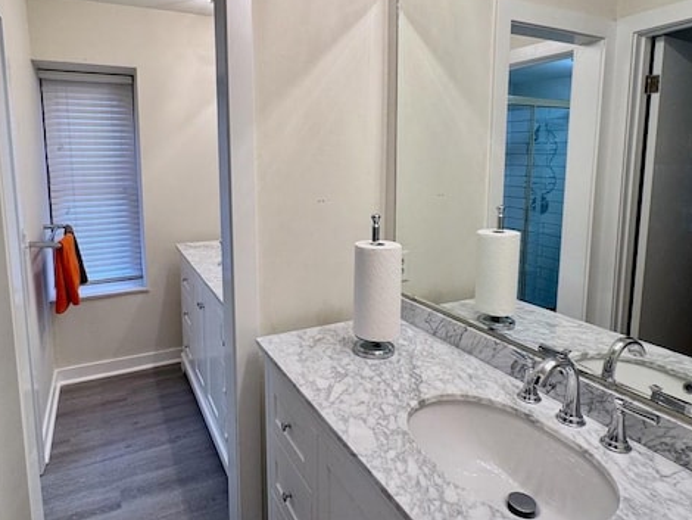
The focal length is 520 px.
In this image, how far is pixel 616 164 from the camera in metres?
1.16

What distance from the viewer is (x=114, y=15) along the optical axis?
3271 mm

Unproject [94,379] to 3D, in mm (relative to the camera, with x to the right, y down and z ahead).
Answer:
(-1611, 774, 3517)

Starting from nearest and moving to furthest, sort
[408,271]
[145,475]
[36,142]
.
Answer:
[408,271]
[145,475]
[36,142]

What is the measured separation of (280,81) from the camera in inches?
66.4

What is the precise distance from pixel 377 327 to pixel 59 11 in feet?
9.40

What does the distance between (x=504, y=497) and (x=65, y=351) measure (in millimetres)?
3161

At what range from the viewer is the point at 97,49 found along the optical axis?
326 cm

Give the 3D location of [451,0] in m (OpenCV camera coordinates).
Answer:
(0.34, -0.84, 1.65)

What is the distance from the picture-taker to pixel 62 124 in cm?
343

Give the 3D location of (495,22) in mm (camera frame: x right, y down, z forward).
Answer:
(445, -703, 1507)

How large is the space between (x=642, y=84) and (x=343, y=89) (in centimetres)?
99

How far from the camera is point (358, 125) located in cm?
184

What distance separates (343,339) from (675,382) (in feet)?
3.22

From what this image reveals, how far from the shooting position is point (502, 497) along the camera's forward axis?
112 cm

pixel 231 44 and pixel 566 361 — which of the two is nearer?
pixel 566 361

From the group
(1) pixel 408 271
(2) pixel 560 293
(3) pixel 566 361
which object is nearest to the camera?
(3) pixel 566 361

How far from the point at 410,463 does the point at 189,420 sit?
7.35 ft

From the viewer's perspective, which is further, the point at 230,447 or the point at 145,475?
the point at 145,475

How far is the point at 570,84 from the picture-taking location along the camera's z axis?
1254 millimetres

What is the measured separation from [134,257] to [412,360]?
9.25 ft

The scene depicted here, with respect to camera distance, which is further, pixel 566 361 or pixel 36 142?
pixel 36 142

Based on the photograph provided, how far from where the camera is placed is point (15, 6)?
8.76 ft
